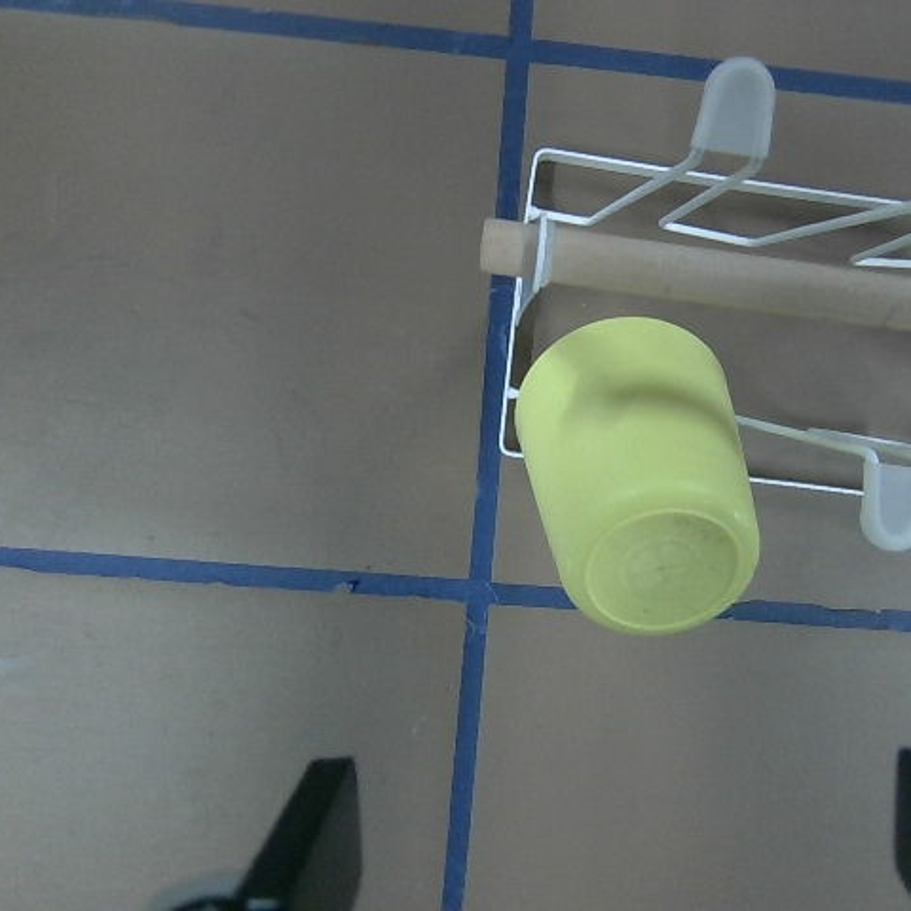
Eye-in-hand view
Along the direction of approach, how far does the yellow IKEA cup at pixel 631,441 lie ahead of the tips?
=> About 9.5 cm.
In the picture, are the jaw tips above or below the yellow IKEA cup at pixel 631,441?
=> Below.
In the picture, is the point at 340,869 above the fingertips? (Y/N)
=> N.
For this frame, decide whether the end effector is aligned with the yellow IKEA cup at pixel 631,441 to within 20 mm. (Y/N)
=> N.
